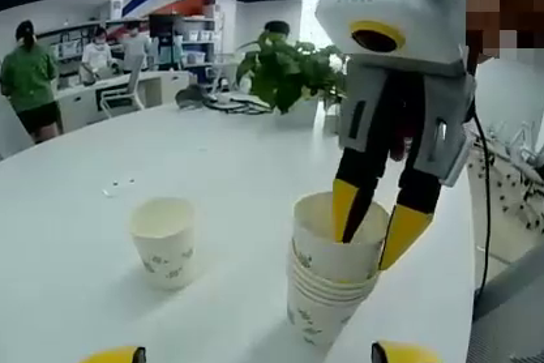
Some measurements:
object length the cup at pixel x=161, y=221 - 3.9 in
the cup at pixel x=161, y=221 distance from lens - 10.4 in
lens-to-potted plant distance - 27.6 in
